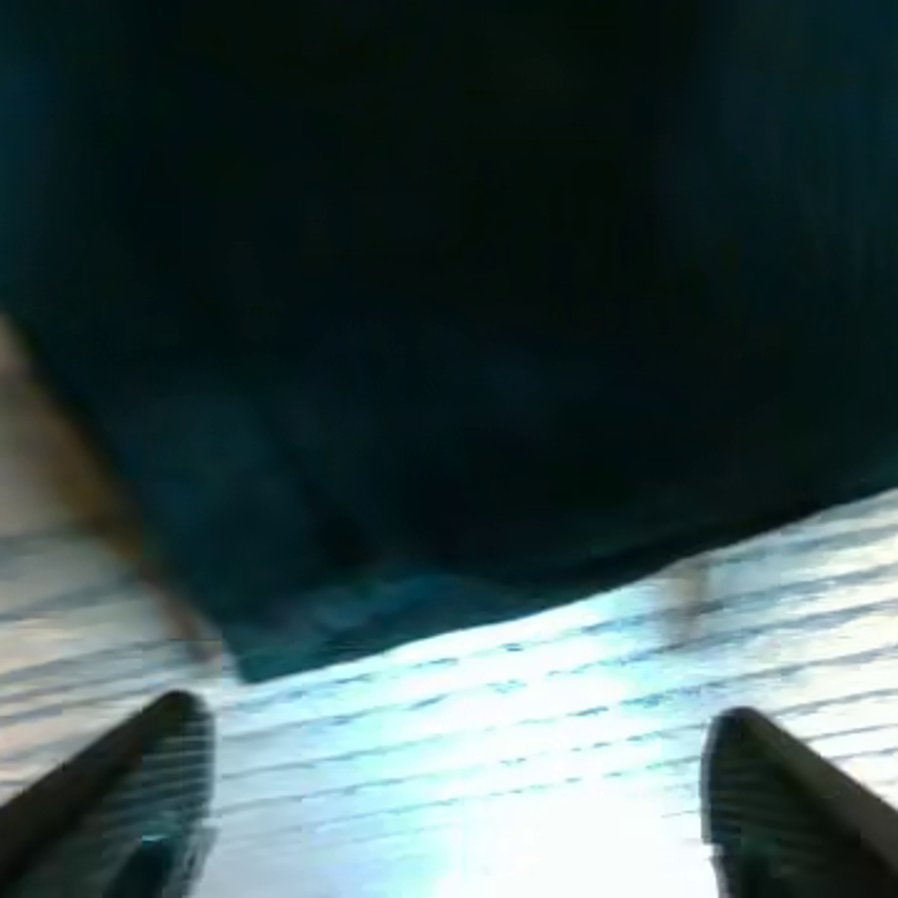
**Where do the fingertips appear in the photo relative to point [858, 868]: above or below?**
In the photo, the fingertips are above point [858, 868].

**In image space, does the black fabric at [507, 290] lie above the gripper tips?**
Yes.

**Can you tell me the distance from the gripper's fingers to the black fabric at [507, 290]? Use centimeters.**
My estimate: 5 centimeters.

